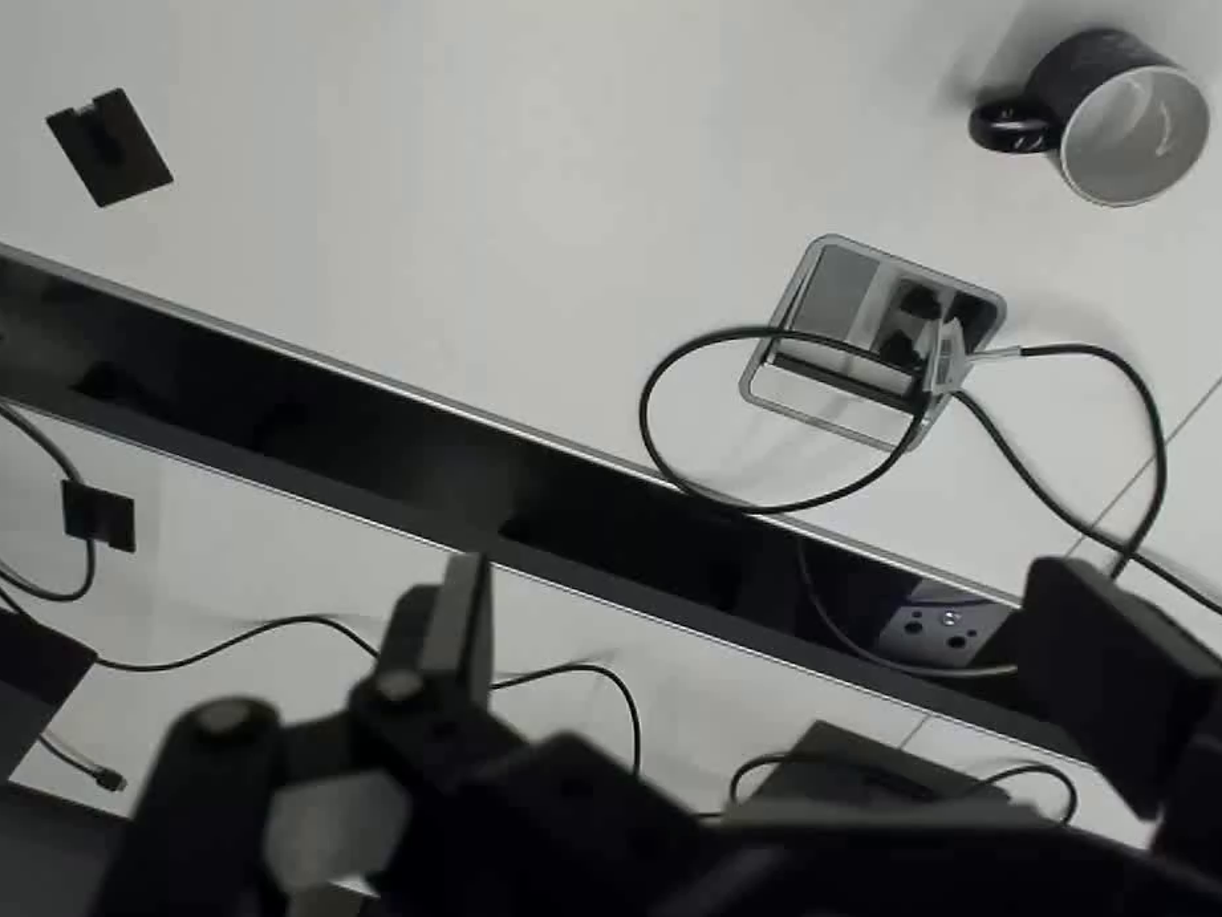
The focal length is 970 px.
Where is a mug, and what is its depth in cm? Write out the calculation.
Pixel: (1111, 118)
Edge pixels: (1029, 76), (1196, 162)
Size in pixels = sqrt((1196 - 1029)^2 + (162 - 76)^2) = 188 px
Physical size: about 11.9 cm
Distance from the camera = focal length * physical size / size in pixels = 970 * 11.9 / 188 = 61.4 cm
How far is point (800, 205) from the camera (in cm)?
72.6
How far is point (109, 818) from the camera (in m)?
1.29
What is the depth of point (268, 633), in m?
1.02
